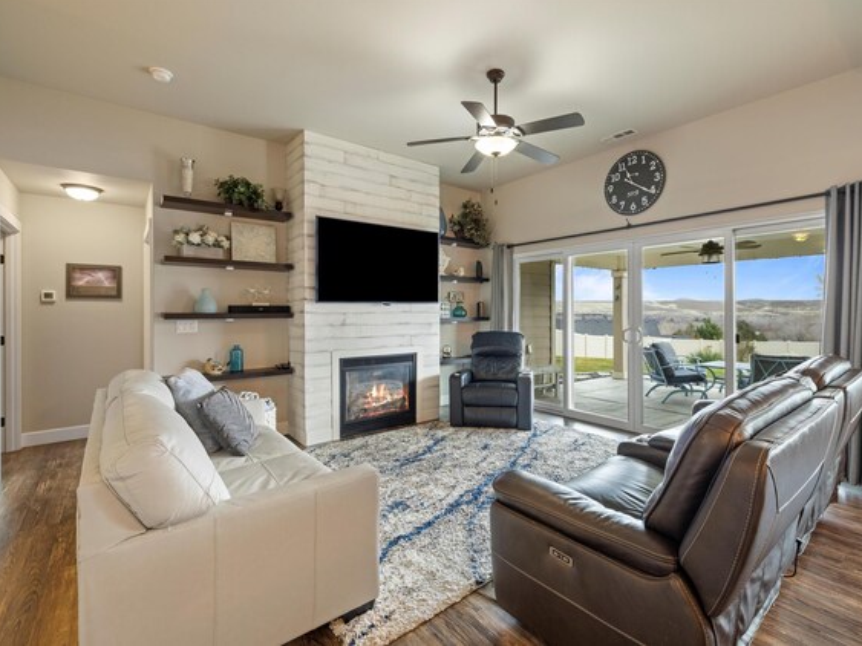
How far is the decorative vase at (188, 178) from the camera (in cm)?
381.4
